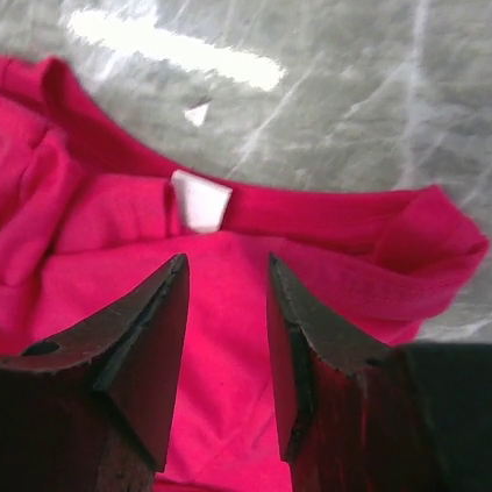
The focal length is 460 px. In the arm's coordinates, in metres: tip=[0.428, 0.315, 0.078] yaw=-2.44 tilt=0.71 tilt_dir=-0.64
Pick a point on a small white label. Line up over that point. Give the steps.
Small white label: at (202, 198)
Spot straight below the gripper: (248, 237)
Error right in the picture ≈ -0.020 m
Error up in the picture ≈ 0.015 m
Picture right, in the arm's axes = (cos(yaw), sin(yaw)) = (cos(-2.44), sin(-2.44)) = (-0.764, -0.645)
Picture up, in the arm's axes = (-sin(yaw), cos(yaw)) = (0.645, -0.764)
Move = error right × picture right + error up × picture up = -0.020 × (-0.764, -0.645) + 0.015 × (0.645, -0.764) = (0.025, 0.001) m
Target = tip + move = (0.428, 0.315) + (0.025, 0.001) = (0.453, 0.316) m
Length of the move = √(0.025² + 0.001²) = 0.025 m
Lined up to begin with (within 0.02 m)? 0.025 ≥ 0.02, so no
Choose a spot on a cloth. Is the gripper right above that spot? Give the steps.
Cloth: at (63, 219)
Spot straight below the gripper: (248, 237)
Error right in the picture ≈ -0.077 m
Error up in the picture ≈ 0.006 m
Picture right, in the arm's axes = (cos(yaw), sin(yaw)) = (cos(-2.44), sin(-2.44)) = (-0.764, -0.645)
Picture up, in the arm's axes = (-sin(yaw), cos(yaw)) = (0.645, -0.764)
Move = error right × picture right + error up × picture up = -0.077 × (-0.764, -0.645) + 0.006 × (0.645, -0.764) = (0.063, 0.045) m
Target = tip + move = (0.428, 0.315) + (0.063, 0.045) = (0.491, 0.360) m
Length of the move = √(0.063² + 0.045²) = 0.077 m
Lined up (within 0.02 m)? 0.077 ≥ 0.02, so no
